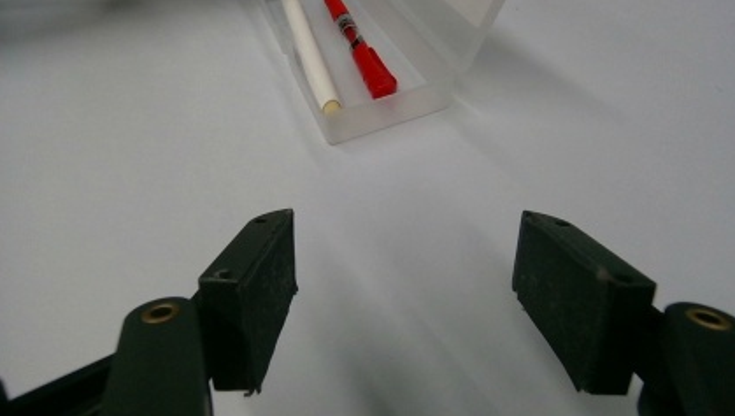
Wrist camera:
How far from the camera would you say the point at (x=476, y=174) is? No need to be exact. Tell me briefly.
Roughly 17 centimetres.
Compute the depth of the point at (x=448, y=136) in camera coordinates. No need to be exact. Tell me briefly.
About 19 centimetres from the camera.
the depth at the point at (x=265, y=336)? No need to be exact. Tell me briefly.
The point at (x=265, y=336) sits about 8 centimetres away.
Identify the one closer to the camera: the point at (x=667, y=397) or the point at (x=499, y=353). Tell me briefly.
It's the point at (x=667, y=397).
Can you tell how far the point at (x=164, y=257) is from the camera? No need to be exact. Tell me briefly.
Roughly 16 centimetres from the viewpoint.
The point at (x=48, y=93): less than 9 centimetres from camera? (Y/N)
N
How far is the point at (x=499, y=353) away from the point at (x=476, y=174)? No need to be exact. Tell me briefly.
Somewhere around 8 centimetres.
